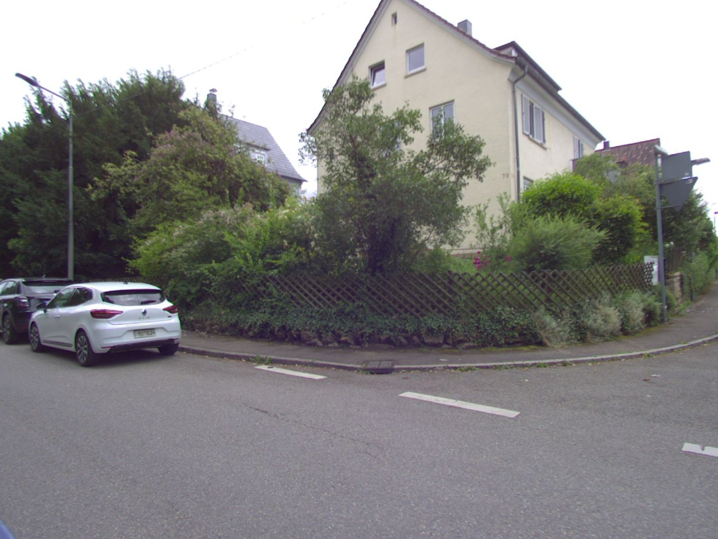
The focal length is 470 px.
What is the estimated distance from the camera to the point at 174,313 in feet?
28.7

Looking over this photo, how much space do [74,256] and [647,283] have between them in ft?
59.9

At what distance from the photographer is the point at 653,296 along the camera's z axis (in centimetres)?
1075

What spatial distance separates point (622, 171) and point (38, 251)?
19995 millimetres

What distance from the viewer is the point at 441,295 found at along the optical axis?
29.5 ft

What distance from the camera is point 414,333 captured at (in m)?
8.93

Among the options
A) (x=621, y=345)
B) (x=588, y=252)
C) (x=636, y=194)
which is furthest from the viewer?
(x=636, y=194)

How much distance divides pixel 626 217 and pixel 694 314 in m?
3.28

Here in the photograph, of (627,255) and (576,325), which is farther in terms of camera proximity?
(627,255)

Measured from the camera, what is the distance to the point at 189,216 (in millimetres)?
14244

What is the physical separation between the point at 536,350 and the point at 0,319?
12.2 metres

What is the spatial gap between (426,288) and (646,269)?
5527mm

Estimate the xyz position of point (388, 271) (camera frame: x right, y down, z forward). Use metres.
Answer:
(0.60, 0.05, 9.64)

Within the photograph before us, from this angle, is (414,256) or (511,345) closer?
(511,345)

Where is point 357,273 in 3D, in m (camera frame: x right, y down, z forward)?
(-0.05, 0.08, 9.18)

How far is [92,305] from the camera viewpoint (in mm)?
7864

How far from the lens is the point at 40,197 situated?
17.4m

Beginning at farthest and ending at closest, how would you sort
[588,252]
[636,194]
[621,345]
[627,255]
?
1. [636,194]
2. [627,255]
3. [588,252]
4. [621,345]

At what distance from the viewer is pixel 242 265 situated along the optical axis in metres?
10.9

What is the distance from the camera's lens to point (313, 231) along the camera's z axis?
10.6 metres

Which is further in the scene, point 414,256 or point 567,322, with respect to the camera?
point 414,256

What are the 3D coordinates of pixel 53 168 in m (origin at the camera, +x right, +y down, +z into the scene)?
(-12.23, -3.91, 18.20)

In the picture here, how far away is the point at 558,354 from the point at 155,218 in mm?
12695
